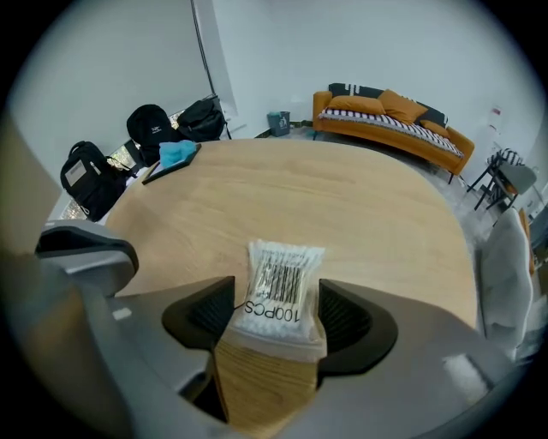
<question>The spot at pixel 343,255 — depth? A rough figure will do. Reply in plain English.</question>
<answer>124 mm from the camera.</answer>
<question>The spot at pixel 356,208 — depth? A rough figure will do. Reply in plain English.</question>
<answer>158 mm from the camera.</answer>
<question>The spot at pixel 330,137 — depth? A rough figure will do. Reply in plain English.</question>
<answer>1378 mm from the camera.</answer>
